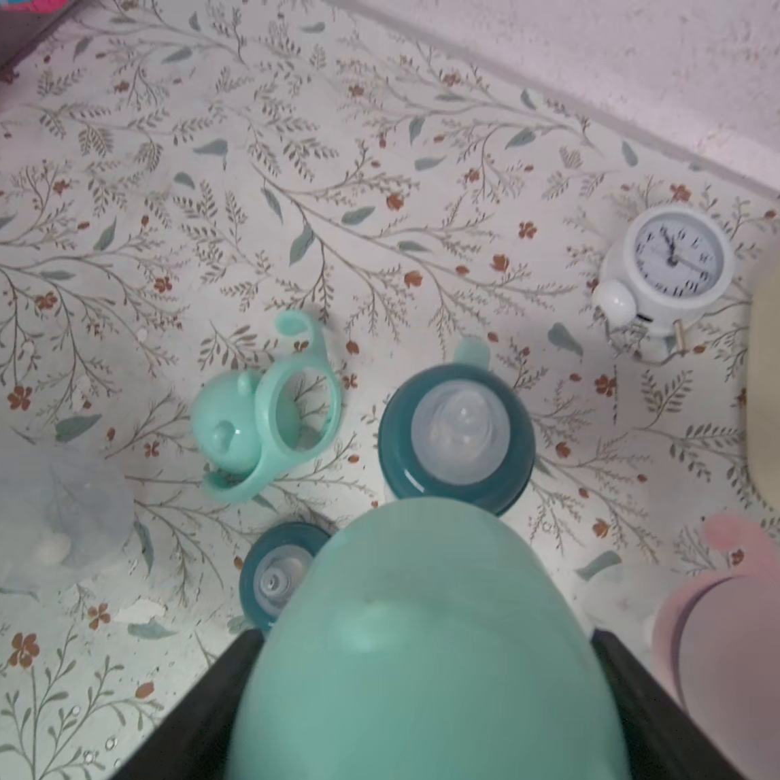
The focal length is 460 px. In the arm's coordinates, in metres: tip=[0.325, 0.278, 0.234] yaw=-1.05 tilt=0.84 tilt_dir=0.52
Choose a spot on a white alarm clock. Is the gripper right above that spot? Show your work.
White alarm clock: at (666, 270)
Spot straight below the gripper: (428, 614)
Gap right in the image ≈ 0.177 m
Gap up in the image ≈ 0.227 m
Image right, in the arm's axes = (cos(yaw), sin(yaw)) = (cos(-1.05), sin(-1.05)) = (0.498, -0.867)
Image up, in the arm's axes = (-sin(yaw), cos(yaw)) = (0.867, 0.498)
Move = gap right · image right + gap up · image up = 0.177 · (0.498, -0.867) + 0.227 · (0.867, 0.498) = (0.285, -0.040) m
Target = tip + move = (0.325, 0.278) + (0.285, -0.040) = (0.610, 0.238) m
Length of the move = √(0.285² + (-0.040)²) = 0.288 m
Lined up (within 0.02 m)? 0.288 ≥ 0.02, so no
